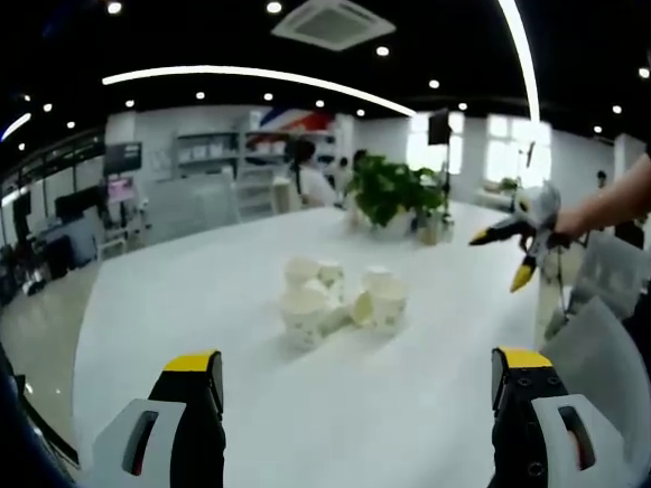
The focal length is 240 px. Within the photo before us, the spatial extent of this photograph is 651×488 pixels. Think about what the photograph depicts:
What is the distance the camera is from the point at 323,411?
0.821ft

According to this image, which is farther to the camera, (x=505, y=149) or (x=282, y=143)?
(x=282, y=143)

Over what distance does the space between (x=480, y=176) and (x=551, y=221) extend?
16.934ft

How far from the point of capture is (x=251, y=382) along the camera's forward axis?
29.3 centimetres

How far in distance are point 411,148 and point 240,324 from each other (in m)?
5.916

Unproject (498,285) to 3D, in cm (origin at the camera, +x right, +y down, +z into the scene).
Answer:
(46.0, 11.2, 51.0)

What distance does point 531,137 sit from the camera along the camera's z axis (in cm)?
314.7

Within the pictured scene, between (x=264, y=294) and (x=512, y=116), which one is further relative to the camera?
(x=512, y=116)

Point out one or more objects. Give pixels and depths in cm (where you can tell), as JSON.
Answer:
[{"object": "white table", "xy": [229, 347], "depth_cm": 36.0}, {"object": "green print stand clustered mid-table", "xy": [335, 297], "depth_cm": 41.9}, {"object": "potted plant", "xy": [397, 190], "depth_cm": 75.4}, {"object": "grey mesh chair", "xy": [598, 347]}]

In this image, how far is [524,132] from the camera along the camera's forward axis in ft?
10.625

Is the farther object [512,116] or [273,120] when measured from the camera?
[273,120]

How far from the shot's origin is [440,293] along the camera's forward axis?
50.2cm

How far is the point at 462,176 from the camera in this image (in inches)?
179.74

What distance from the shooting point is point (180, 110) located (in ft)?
11.823

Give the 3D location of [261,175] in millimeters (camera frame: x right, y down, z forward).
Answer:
(-633, -670, 2212)

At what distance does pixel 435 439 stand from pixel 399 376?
116mm

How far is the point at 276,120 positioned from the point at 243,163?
1355mm

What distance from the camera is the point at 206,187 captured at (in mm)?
1024
